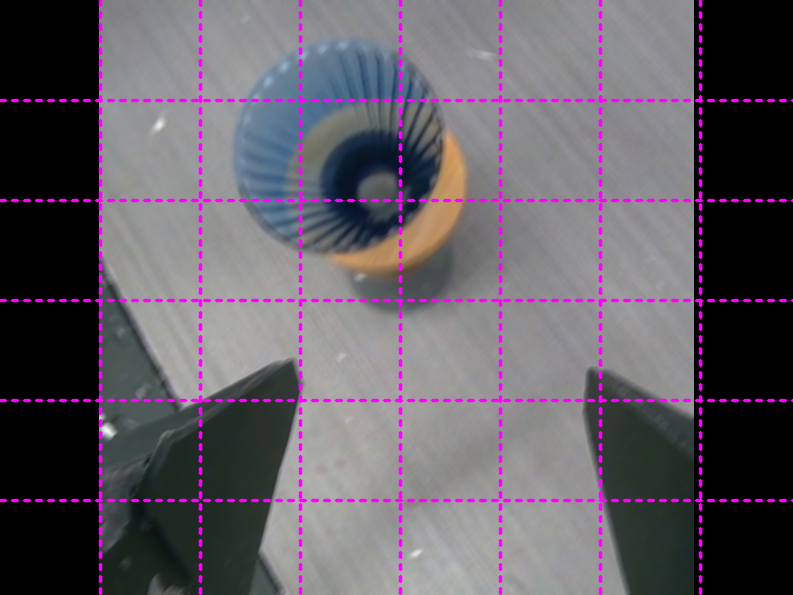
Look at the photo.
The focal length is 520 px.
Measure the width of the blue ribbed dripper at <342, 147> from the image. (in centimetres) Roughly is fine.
~12cm

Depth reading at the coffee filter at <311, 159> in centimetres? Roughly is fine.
~27cm

